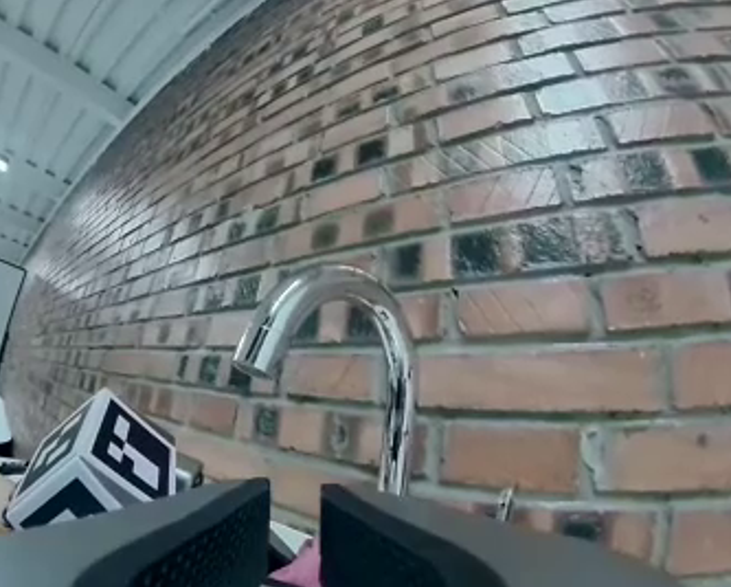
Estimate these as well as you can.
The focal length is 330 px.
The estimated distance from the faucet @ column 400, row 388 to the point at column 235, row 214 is 46.4 cm.
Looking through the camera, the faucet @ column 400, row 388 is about 22.9 cm away.
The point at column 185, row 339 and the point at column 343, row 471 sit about 36.1 cm from each other.
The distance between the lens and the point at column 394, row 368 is 23.1 cm.
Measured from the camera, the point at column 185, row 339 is 50.1 cm away.
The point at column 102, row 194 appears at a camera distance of 126.8 cm.
